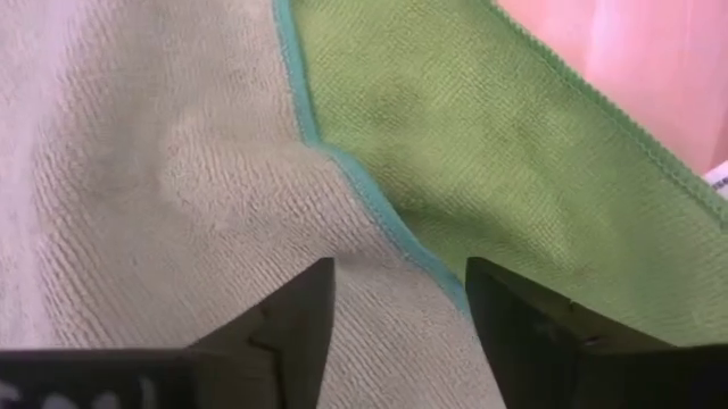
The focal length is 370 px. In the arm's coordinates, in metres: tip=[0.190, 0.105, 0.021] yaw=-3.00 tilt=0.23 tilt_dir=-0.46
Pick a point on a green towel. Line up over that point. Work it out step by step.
Green towel: at (527, 180)
Where the gripper would land: (401, 266)
Error right in the image ~ 0.038 m
Error up in the image ~ 0.024 m
Image right, in the arm's axes = (cos(yaw), sin(yaw)) = (cos(-3.00), sin(-3.00)) = (-0.990, -0.141)
Image up, in the arm's axes = (-sin(yaw), cos(yaw)) = (0.141, -0.990)
Move = error right * image right + error up * image up = 0.038 * (-0.990, -0.141) + 0.024 * (0.141, -0.990) = (-0.034, -0.029) m
Goal = tip + move = (0.190, 0.105) + (-0.034, -0.029) = (0.156, 0.076) m
Length of the move = sqrt((-0.034)**2 + (-0.029)**2) = 0.045 m
Already lined up (within 0.02 m)? 0.045 >= 0.02, so no
